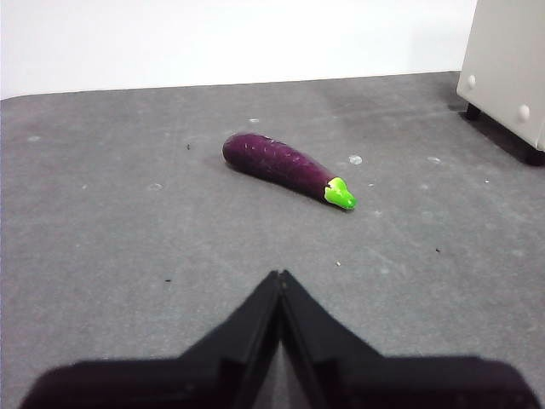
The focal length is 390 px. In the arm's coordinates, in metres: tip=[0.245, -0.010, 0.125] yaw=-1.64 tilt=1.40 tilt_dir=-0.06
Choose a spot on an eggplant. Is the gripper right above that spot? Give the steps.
Eggplant: pixel (285, 166)
Going straight down, the gripper lands: below the image
Offset right in the image ≈ 0.004 m
Offset up in the image ≈ 0.261 m
Image right, in the arm's axes = (cos(yaw), sin(yaw)) = (cos(-1.64), sin(-1.64)) = (-0.069, -0.998)
Image up, in the arm's axes = (-sin(yaw), cos(yaw)) = (0.998, -0.069)
Move = offset right × image right + offset up × image up = 0.004 × (-0.069, -0.998) + 0.261 × (0.998, -0.069) = (0.260, -0.022) m
Target = tip + move = (0.245, -0.010) + (0.260, -0.022) = (0.505, -0.032) m
Distance to move = √(0.260² + (-0.022)²) = 0.261 m
Lined up (within 0.02 m)? 0.261 ≥ 0.02, so no
